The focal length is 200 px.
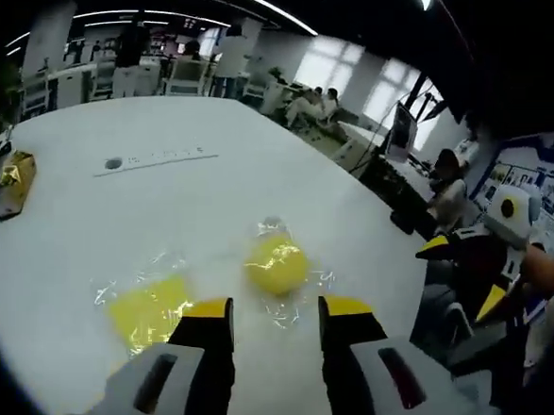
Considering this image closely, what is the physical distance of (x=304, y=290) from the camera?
0.267 metres

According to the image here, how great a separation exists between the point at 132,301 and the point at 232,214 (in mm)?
219

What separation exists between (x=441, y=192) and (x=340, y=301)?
5.606 ft

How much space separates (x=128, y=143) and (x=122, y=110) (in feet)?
0.976

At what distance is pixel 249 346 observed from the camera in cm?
18.2

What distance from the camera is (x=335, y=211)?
45.9 centimetres

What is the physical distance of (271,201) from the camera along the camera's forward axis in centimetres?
40.1

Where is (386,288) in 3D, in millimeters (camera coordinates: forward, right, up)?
(321, 210, -156)

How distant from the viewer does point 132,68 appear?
1.511 metres

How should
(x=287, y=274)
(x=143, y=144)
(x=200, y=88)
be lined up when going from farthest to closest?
(x=200, y=88)
(x=143, y=144)
(x=287, y=274)

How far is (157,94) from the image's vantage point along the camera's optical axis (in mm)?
2194

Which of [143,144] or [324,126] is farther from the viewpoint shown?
[324,126]

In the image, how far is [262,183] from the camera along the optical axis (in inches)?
17.31

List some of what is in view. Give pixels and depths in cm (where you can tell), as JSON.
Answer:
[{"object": "round block", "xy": [276, 264], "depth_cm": 23.9}, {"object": "flatter square block", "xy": [149, 309], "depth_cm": 13.7}, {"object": "round cable port", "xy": [112, 162]}, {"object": "white table", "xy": [159, 206], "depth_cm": 28.2}]

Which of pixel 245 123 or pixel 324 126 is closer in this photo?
pixel 245 123

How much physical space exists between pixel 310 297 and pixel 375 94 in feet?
16.052

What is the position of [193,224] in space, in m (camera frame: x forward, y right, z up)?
(0.283, -0.127, -0.026)

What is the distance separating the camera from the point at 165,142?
0.426 meters
